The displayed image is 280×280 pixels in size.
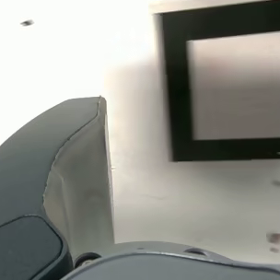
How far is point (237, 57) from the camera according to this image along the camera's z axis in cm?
21.8

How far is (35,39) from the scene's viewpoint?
223 mm

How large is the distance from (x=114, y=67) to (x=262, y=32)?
88 mm

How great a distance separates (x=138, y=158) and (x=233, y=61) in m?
0.096

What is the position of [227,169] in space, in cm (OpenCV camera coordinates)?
(6.2, 2.1, 26.4)

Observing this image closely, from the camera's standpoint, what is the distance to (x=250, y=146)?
0.252m

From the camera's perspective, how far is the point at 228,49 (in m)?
0.216

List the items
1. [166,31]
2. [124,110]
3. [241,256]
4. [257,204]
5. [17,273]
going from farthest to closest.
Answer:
[241,256], [257,204], [124,110], [166,31], [17,273]

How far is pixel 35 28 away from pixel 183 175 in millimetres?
147

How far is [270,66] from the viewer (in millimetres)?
219

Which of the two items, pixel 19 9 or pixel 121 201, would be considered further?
pixel 121 201

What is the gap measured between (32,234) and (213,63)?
178mm

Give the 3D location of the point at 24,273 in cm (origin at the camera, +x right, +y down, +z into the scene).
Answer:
(-2.1, 2.4, 6.3)

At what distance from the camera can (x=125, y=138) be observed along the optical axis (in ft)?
0.849

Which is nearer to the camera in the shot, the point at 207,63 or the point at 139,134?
the point at 207,63

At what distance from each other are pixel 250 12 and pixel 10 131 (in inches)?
7.19

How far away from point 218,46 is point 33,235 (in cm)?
17.7

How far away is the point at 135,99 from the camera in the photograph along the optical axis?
0.789ft

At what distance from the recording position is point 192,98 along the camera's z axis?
0.773 feet

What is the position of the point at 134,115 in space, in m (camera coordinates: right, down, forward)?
(-0.005, -0.017, 0.247)

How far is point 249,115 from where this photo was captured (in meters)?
0.239

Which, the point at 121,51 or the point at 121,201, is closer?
the point at 121,51

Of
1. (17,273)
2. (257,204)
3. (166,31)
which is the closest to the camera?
(17,273)
